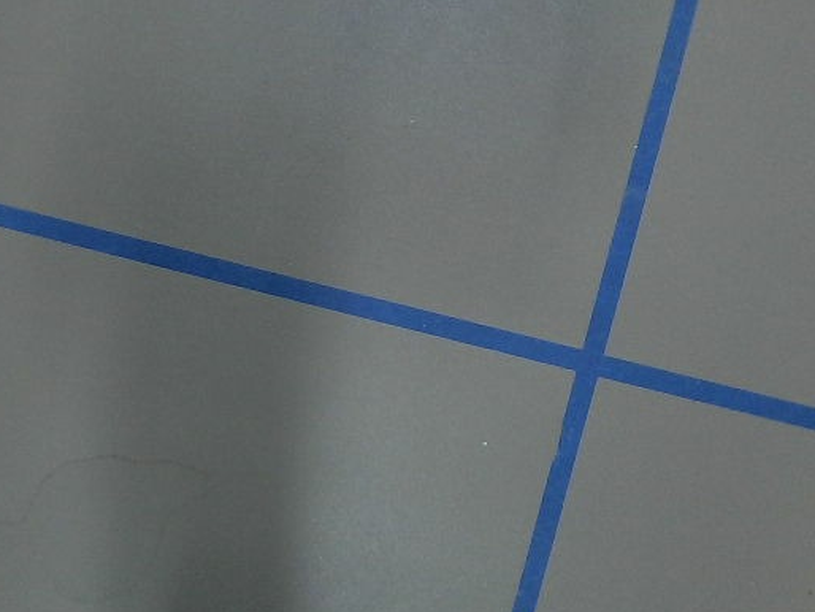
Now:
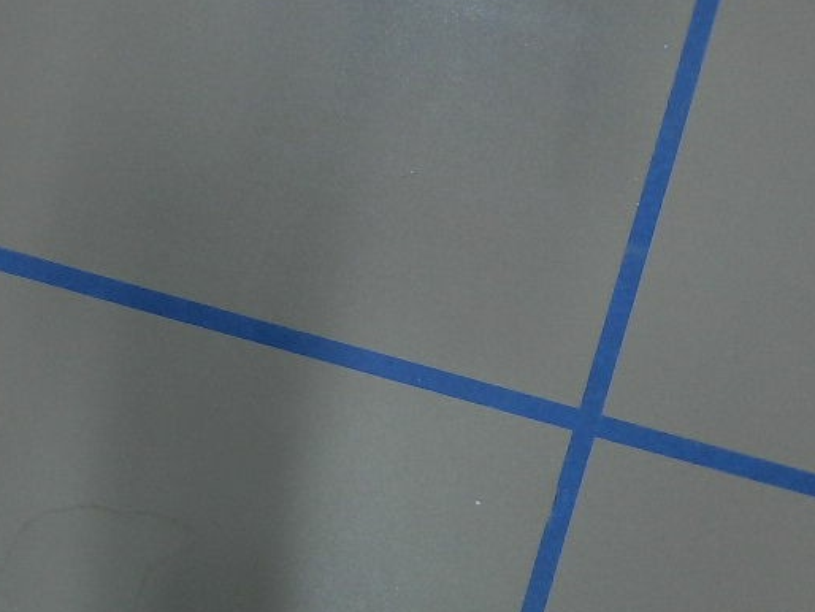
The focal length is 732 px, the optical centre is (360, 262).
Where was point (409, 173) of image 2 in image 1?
[410, 123]
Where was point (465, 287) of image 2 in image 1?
[467, 234]
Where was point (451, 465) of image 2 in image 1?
[457, 408]
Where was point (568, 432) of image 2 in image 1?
[571, 372]
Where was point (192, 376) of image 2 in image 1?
[203, 327]
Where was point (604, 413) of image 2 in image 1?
[606, 353]
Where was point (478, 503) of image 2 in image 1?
[485, 444]
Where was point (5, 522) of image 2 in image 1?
[25, 474]
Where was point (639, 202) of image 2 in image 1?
[637, 145]
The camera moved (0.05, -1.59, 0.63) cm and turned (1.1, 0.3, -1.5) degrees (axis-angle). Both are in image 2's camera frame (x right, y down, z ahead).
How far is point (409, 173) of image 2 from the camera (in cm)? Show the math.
In image 1: (410, 123)
Lens distortion: small
With the camera's turn undone = (410, 123) rotated by (-1.1, -0.3, 1.5) degrees = (409, 139)
Parallax in y = 139 − 173 = -34 px
Pixels from centre = 139 − 262 = -123 px
Depth = (focal length × move down − pixels from centre × move ahead) / parallax = (732 × (-1.59) − (-123) × 0.63) / (-34) = (-1163.88 − (-77.49)) / (-34) = -1086.39 / (-34) = 32.0 cm
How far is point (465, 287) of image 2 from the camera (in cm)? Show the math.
In image 1: (467, 234)
Lens distortion: small
With the camera's turn undone = (467, 234) rotated by (-1.1, -0.3, 1.5) degrees = (464, 251)
Parallax in y = 251 − 287 = -36 px
Pixels from centre = 251 − 262 = -11 px
Depth = (focal length × move down − pixels from centre × move ahead) / parallax = (732 × (-1.59) − (-11) × 0.63) / (-36) = (-1163.88 − (-6.93)) / (-36) = -1156.95 / (-36) = 32.1 cm
